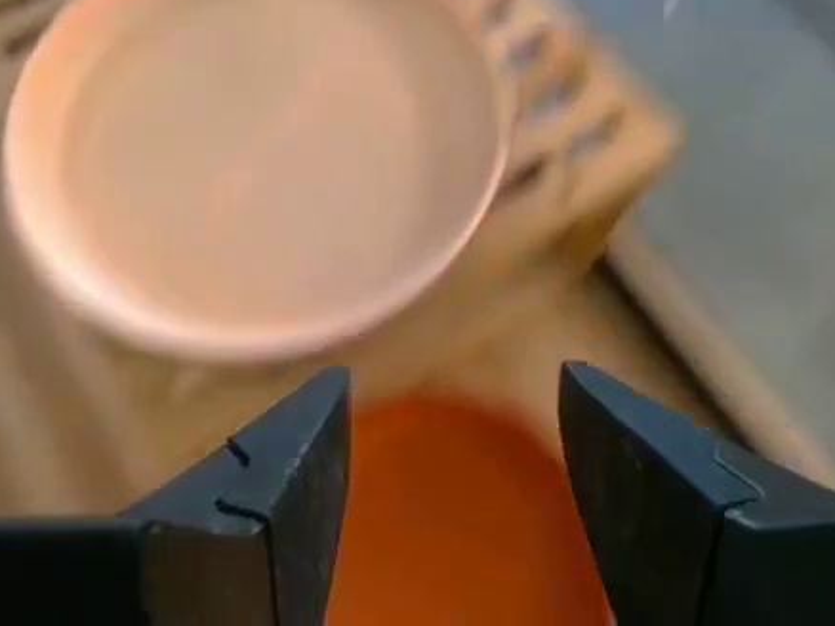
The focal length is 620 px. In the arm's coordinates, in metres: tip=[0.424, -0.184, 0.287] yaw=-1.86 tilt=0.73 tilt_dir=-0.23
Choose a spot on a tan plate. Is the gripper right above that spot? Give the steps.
Tan plate: at (260, 113)
Going straight down, the gripper lands at: (441, 485)
Error right in the picture: about -0.073 m
Error up in the picture: about 0.133 m
Picture right, in the arm's axes = (cos(yaw), sin(yaw)) = (cos(-1.86), sin(-1.86)) = (-0.285, -0.958)
Picture up, in the arm's axes = (-sin(yaw), cos(yaw)) = (0.958, -0.285)
Move = error right * picture right + error up * picture up = -0.073 * (-0.285, -0.958) + 0.133 * (0.958, -0.285) = (0.148, 0.032) m
Target = tip + move = (0.424, -0.184) + (0.148, 0.032) = (0.572, -0.152) m
Length of the move = sqrt(0.148^2 + 0.032^2) = 0.151 m
Lined up (within 0.02 m)? 0.151 >= 0.02, so no
